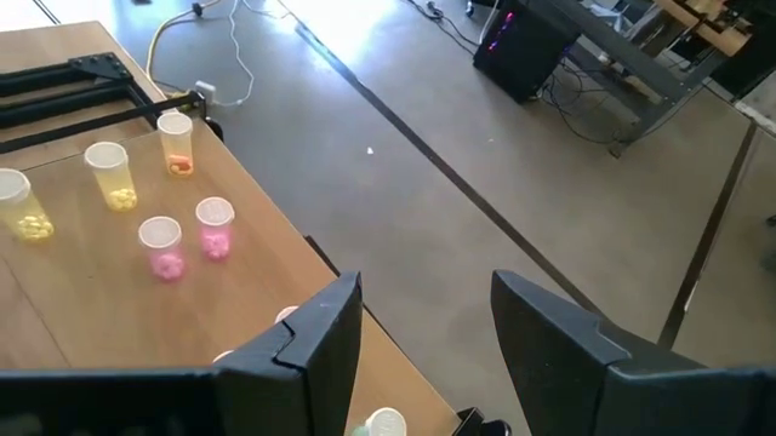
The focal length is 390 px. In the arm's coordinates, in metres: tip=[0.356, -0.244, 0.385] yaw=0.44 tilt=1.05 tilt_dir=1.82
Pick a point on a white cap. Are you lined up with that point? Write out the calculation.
White cap: at (160, 228)
Going straight down, the gripper lands at: (310, 433)
Offset right in the image ≈ -0.131 m
Offset up in the image ≈ 0.114 m
Image right, in the arm's axes = (cos(yaw), sin(yaw)) = (cos(0.44), sin(0.44)) = (0.905, 0.426)
Image up, in the arm's axes = (-sin(yaw), cos(yaw)) = (-0.426, 0.905)
Move = offset right * image right + offset up * image up = -0.131 * (0.905, 0.426) + 0.114 * (-0.426, 0.905) = (-0.167, 0.047) m
New position = tip + move = (0.356, -0.244) + (-0.167, 0.047) = (0.189, -0.197) m
Length of the move = sqrt((-0.167)^2 + 0.047^2) = 0.173 m
Lined up (within 0.02 m)? 0.173 >= 0.02, so no
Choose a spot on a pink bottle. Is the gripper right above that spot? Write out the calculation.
Pink bottle: at (214, 207)
Going straight down, the gripper lands at: (310, 433)
Offset right in the image ≈ -0.102 m
Offset up in the image ≈ 0.140 m
Image right, in the arm's axes = (cos(yaw), sin(yaw)) = (cos(0.44), sin(0.44)) = (0.905, 0.426)
Image up, in the arm's axes = (-sin(yaw), cos(yaw)) = (-0.426, 0.905)
Move = offset right * image right + offset up * image up = -0.102 * (0.905, 0.426) + 0.140 * (-0.426, 0.905) = (-0.152, 0.083) m
New position = tip + move = (0.356, -0.244) + (-0.152, 0.083) = (0.204, -0.161) m
Length of the move = sqrt((-0.152)^2 + 0.083^2) = 0.173 m
Lined up (within 0.02 m)? 0.173 >= 0.02, so no
